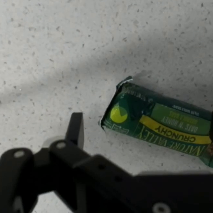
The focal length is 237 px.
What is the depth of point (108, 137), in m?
0.22
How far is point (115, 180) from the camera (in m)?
0.08
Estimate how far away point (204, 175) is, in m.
0.09
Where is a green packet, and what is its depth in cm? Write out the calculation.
Pixel: (158, 122)
Edge pixels: (164, 146), (180, 101)
Size in the image = √((180 - 164)² + (146 - 101)²) = 48 px
Physical size ≈ 4.0 cm
Distance from the camera = focal length · physical size / size in the image = 237 · 4.0 / 48 = 19.8 cm
